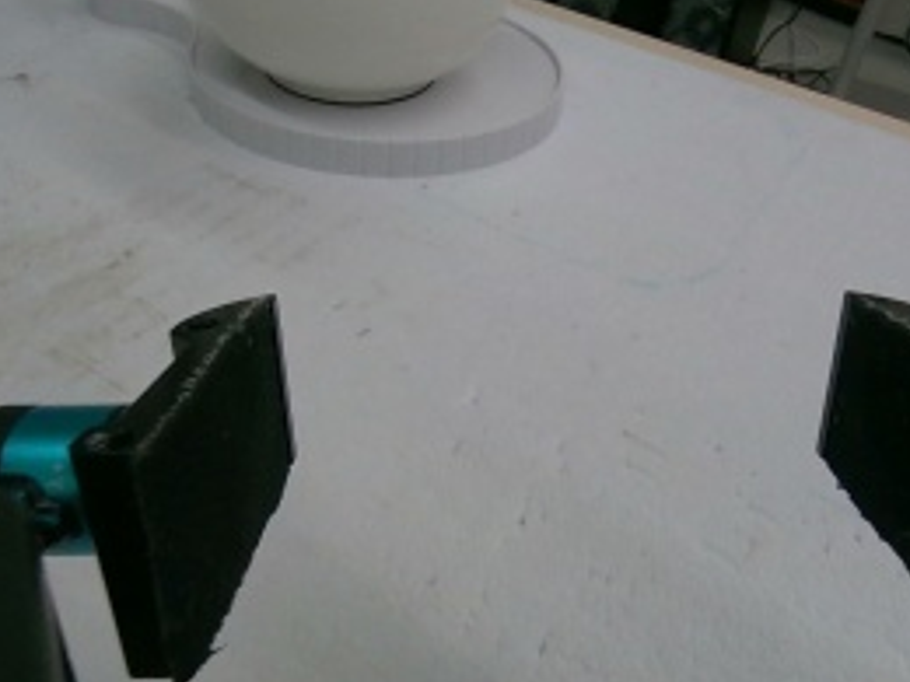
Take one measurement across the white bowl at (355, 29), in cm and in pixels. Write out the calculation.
Real span ≈ 10.2 cm
Opposite edges: (215, 33), (488, 33)
Apparent span = 488 - 215 = 273 px
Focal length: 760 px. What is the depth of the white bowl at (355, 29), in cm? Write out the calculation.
Depth = focal length × real span / apparent span = 760 × 10.2 / 273 = 28.4 cm
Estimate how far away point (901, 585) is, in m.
0.18
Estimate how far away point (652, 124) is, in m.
0.35
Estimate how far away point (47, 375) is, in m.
0.20
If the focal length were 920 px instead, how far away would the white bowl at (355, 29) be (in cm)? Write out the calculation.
Depth = focal length × real span / apparent span = 920 × 10.2 / 273 = 34.4 cm
